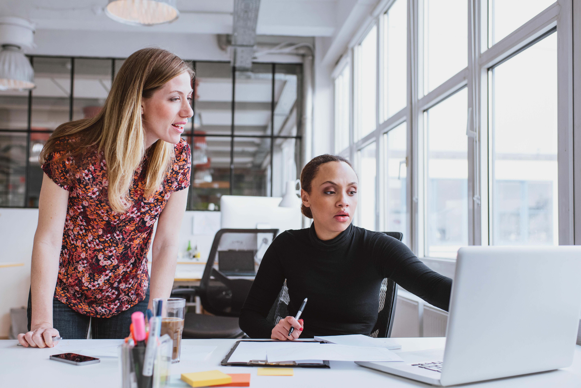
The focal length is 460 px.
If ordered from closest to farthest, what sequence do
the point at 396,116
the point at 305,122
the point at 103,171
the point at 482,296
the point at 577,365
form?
the point at 482,296 < the point at 577,365 < the point at 103,171 < the point at 396,116 < the point at 305,122

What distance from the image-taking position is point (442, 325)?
226 centimetres

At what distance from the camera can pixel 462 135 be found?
2631 millimetres

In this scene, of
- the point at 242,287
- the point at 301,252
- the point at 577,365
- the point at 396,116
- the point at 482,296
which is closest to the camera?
the point at 482,296

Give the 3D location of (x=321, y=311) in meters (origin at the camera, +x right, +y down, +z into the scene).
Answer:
(0.09, 0.36, 1.38)

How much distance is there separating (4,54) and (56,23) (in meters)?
0.68

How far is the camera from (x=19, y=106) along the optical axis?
235 inches

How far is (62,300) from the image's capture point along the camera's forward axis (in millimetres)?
1328

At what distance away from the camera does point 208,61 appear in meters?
6.00

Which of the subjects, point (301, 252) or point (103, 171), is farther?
point (301, 252)

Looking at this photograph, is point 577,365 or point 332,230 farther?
point 332,230

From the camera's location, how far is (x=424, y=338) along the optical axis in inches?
49.9

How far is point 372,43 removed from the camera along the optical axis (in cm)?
430

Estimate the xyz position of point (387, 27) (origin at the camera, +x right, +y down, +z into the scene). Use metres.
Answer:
(0.81, -1.39, 3.81)

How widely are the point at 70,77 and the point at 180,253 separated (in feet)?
9.00

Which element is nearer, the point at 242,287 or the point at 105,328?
the point at 105,328

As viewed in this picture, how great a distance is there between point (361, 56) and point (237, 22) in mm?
1286

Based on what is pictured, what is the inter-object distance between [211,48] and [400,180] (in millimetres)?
3519

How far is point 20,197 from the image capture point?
5801 mm

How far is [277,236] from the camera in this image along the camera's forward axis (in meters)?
1.71

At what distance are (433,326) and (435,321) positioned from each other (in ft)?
0.13

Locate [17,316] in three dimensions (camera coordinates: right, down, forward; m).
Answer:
(-2.62, 1.18, 4.38)

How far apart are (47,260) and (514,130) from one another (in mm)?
2010
